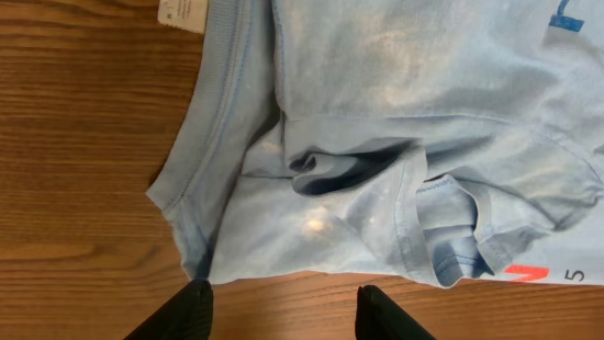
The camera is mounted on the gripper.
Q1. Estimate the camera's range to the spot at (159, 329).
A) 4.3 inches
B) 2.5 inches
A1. B

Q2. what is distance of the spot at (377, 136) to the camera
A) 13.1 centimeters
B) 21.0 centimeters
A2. B

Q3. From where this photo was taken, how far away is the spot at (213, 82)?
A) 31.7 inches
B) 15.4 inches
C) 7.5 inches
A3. C

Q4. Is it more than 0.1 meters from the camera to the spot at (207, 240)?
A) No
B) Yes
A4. B

